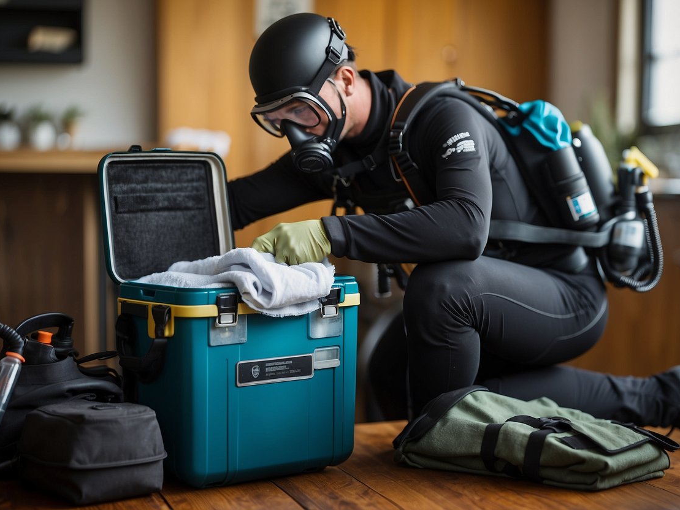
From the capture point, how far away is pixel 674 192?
8.61 ft

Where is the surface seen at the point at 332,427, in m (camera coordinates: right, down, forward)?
(-0.01, 0.31, 1.37)

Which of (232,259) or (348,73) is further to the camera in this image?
(348,73)

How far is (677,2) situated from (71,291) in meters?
3.12

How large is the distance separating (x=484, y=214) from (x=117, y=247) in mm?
741

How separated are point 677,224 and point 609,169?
1.01 meters

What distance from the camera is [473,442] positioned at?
4.38ft

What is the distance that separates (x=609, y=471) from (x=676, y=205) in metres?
1.67

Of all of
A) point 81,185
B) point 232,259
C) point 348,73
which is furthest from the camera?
point 81,185

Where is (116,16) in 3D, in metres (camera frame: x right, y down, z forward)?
(-1.06, -1.13, 3.62)

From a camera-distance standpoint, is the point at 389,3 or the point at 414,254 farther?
the point at 389,3

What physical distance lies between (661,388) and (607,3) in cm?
274

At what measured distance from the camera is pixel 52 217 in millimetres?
3413

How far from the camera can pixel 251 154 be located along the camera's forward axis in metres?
3.58

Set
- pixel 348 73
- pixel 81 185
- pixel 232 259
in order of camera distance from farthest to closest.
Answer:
pixel 81 185, pixel 348 73, pixel 232 259

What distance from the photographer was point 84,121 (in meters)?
3.62

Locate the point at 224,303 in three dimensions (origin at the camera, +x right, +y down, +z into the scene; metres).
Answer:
(-0.19, 0.08, 1.24)

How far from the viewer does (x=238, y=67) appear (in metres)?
3.57

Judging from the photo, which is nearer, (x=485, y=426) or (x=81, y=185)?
(x=485, y=426)

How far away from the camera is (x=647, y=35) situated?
3.72 meters

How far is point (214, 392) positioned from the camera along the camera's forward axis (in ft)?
4.09

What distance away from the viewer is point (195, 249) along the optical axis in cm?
166

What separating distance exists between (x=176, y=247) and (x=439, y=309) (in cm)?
60
